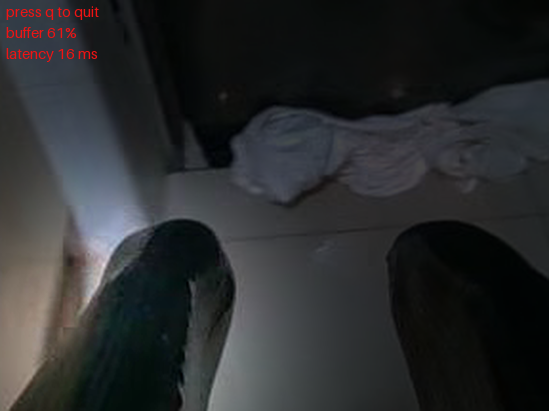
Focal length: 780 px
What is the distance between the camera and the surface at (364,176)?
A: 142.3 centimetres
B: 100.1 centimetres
B: 100.1 centimetres
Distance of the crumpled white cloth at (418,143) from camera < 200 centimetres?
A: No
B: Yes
B: Yes
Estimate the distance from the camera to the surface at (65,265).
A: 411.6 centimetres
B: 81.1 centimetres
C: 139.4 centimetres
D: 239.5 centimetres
B: 81.1 centimetres
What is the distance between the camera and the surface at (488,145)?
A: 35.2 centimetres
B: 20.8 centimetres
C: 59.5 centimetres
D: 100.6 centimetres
D: 100.6 centimetres
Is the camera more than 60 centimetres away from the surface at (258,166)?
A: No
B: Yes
B: Yes
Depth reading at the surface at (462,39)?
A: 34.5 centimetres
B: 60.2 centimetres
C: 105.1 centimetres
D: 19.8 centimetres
C: 105.1 centimetres
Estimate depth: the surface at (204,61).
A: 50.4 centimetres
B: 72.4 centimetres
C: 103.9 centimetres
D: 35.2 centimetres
C: 103.9 centimetres
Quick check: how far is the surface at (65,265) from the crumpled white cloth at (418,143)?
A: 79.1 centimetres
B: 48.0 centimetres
B: 48.0 centimetres
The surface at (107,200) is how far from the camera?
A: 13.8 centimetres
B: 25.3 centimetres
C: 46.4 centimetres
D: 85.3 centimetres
D: 85.3 centimetres
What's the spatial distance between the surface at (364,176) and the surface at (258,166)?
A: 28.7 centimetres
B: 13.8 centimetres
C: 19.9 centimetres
B: 13.8 centimetres
